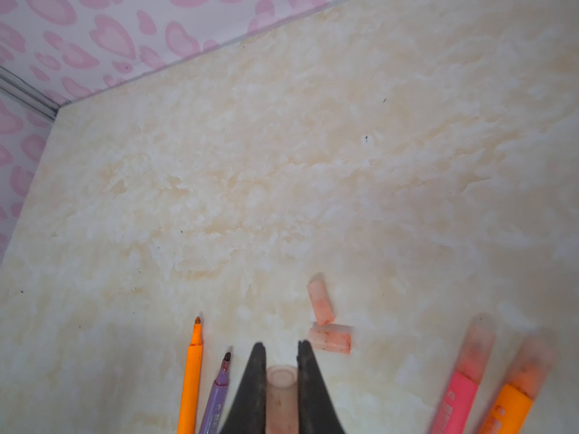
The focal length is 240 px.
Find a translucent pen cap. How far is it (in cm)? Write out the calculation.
Pixel: (475, 350)
Edge pixels: (466, 377), (488, 315)
Size in pixels = sqrt((488 - 466)^2 + (377 - 315)^2) = 66 px
Actual size: about 4.7 cm
Distance = focal length * actual size / size in pixels = 240 * 4.7 / 66 = 17.1 cm
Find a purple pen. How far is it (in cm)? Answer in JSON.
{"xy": [220, 387], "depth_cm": 23.1}
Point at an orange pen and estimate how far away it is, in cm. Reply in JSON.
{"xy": [533, 362], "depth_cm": 16.5}
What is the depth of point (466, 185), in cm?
21.9
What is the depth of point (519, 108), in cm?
22.3
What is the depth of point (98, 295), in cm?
33.6
